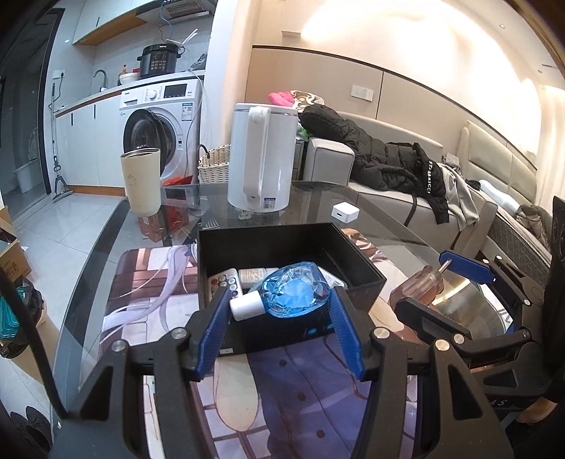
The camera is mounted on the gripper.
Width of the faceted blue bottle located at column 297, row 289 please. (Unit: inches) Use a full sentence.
Width-wise, the faceted blue bottle located at column 297, row 289 comes in at 1.1 in.
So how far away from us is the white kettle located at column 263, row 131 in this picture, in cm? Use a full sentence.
From the viewpoint of this photo, the white kettle located at column 263, row 131 is 32.2 cm away.
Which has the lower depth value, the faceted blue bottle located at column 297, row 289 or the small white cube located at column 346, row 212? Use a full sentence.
Between the small white cube located at column 346, row 212 and the faceted blue bottle located at column 297, row 289, the nearer to the camera turns out to be the faceted blue bottle.
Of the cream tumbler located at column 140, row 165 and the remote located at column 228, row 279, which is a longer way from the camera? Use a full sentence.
Comparing how far the cream tumbler located at column 140, row 165 and the remote located at column 228, row 279 are from the camera, the farther is the cream tumbler.
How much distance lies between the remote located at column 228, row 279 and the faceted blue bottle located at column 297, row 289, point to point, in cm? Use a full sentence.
Measured in 3D, the distance from the remote located at column 228, row 279 to the faceted blue bottle located at column 297, row 289 is 15.0 cm.
